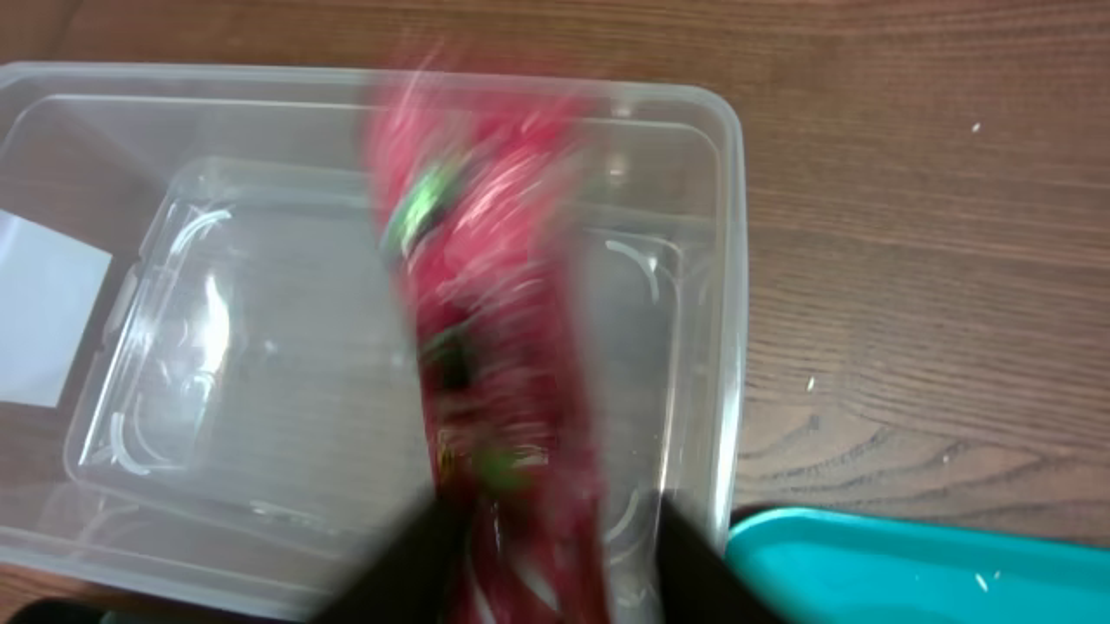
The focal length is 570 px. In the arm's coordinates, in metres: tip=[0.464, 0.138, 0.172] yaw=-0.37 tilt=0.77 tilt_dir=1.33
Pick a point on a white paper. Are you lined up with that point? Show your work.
White paper: at (52, 267)
Spot straight below the gripper: (600, 499)
Error right in the image ≈ -0.268 m
Error up in the image ≈ 0.106 m
Image right, in the arm's axes = (cos(yaw), sin(yaw)) = (cos(-0.37), sin(-0.37)) = (0.932, -0.362)
Image up, in the arm's axes = (-sin(yaw), cos(yaw)) = (0.362, 0.932)
Move = error right * image right + error up * image up = -0.268 * (0.932, -0.362) + 0.106 * (0.362, 0.932) = (-0.211, 0.196) m
Goal = tip + move = (0.464, 0.138) + (-0.211, 0.196) = (0.253, 0.334) m
Distance to move = sqrt((-0.211)^2 + 0.196^2) = 0.288 m
Lined up (within 0.02 m)? 0.288 >= 0.02, so no
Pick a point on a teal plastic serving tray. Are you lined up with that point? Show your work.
Teal plastic serving tray: at (838, 565)
Spot straight below the gripper: (600, 499)
Error right in the image ≈ 0.101 m
Error up in the image ≈ -0.026 m
Image right, in the arm's axes = (cos(yaw), sin(yaw)) = (cos(-0.37), sin(-0.37)) = (0.932, -0.362)
Image up, in the arm's axes = (-sin(yaw), cos(yaw)) = (0.362, 0.932)
Move = error right * image right + error up * image up = 0.101 * (0.932, -0.362) + (-0.026) * (0.362, 0.932) = (0.085, -0.061) m
Goal = tip + move = (0.464, 0.138) + (0.085, -0.061) = (0.549, 0.077) m
Distance to move = sqrt(0.085^2 + (-0.061)^2) = 0.105 m
Lined up (within 0.02 m)? 0.105 >= 0.02, so no
